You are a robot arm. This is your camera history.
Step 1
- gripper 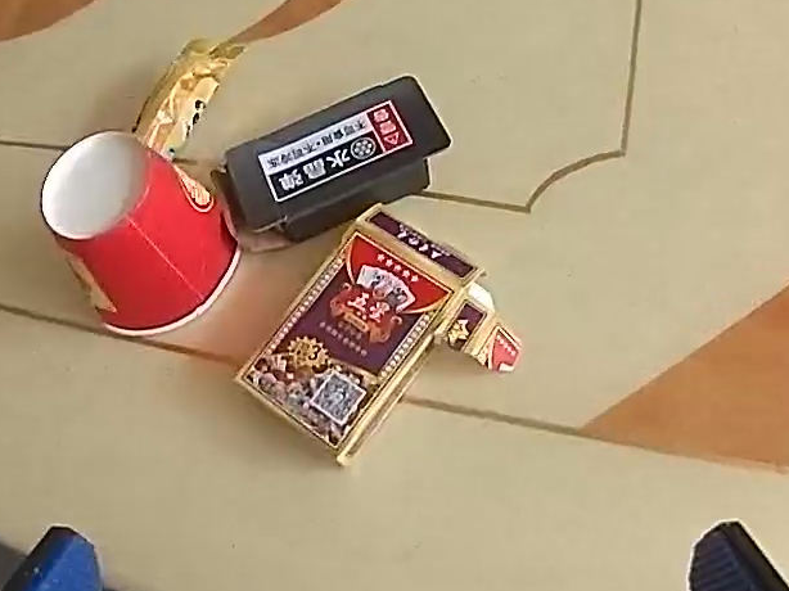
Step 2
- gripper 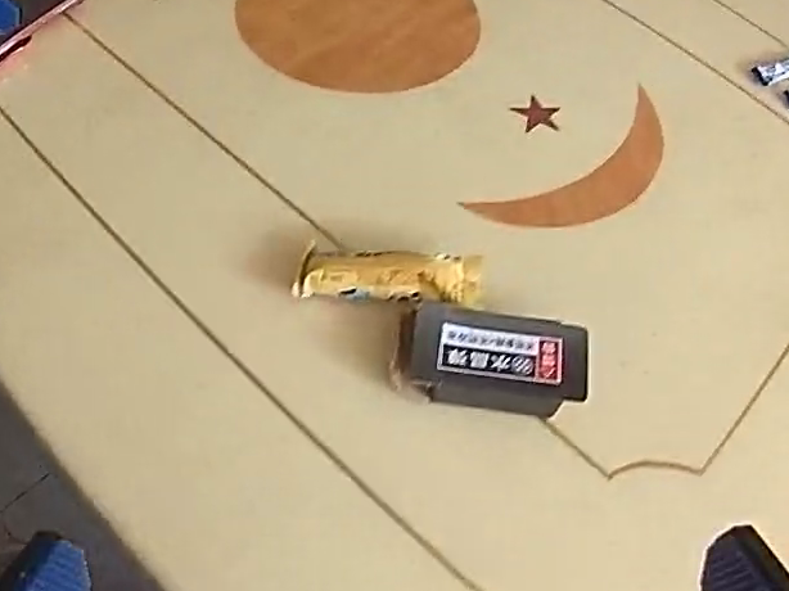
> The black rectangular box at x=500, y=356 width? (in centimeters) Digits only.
5.4
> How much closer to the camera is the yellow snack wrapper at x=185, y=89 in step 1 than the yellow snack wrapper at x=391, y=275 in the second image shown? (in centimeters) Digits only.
6.8
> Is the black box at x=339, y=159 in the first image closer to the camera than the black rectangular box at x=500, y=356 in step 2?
Yes
